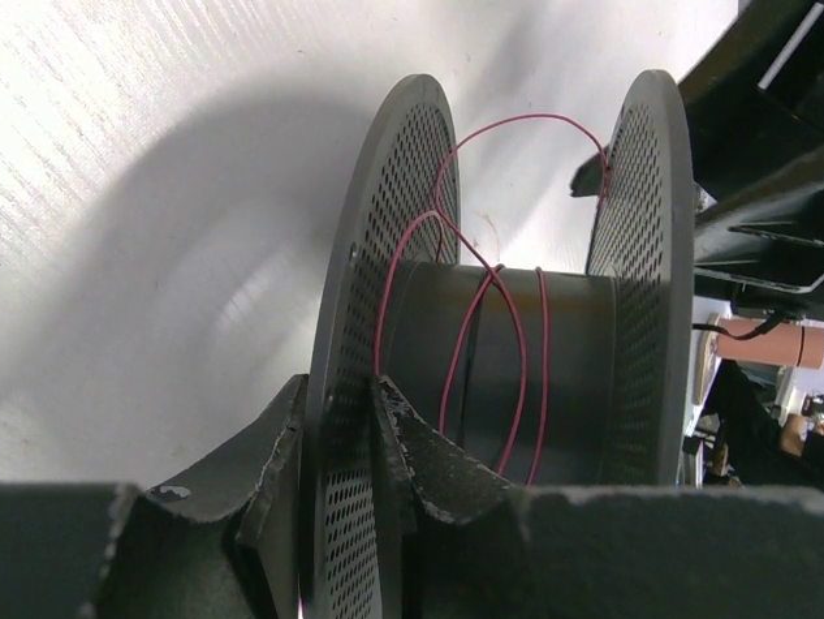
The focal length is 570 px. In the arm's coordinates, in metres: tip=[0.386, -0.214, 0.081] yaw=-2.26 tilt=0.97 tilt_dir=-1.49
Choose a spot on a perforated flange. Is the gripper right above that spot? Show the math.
Perforated flange: pixel (410, 137)
Where the gripper would land: (222, 342)
Error right in the picture: about 0.035 m
Error up in the picture: about 0.065 m
Picture right, in the arm's axes = (cos(yaw), sin(yaw)) = (cos(-2.26), sin(-2.26)) = (-0.636, -0.772)
Picture up, in the arm's axes = (-sin(yaw), cos(yaw)) = (0.772, -0.636)
Move = error right * picture right + error up * picture up = 0.035 * (-0.636, -0.772) + 0.065 * (0.772, -0.636) = (0.028, -0.068) m
New position = tip + move = (0.386, -0.214) + (0.028, -0.068) = (0.414, -0.282) m
Distance to move = sqrt(0.028^2 + (-0.068)^2) = 0.074 m
Lined up (within 0.02 m)? 0.074 >= 0.02, so no
